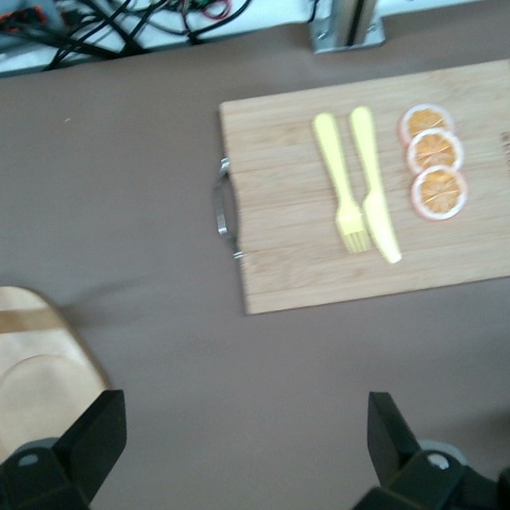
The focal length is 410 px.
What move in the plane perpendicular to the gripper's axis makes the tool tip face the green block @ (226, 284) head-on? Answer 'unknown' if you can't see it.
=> unknown
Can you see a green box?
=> no
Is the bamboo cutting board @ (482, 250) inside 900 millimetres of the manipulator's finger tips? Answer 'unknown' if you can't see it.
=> yes
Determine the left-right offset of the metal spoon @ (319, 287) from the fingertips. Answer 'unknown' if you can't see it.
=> unknown
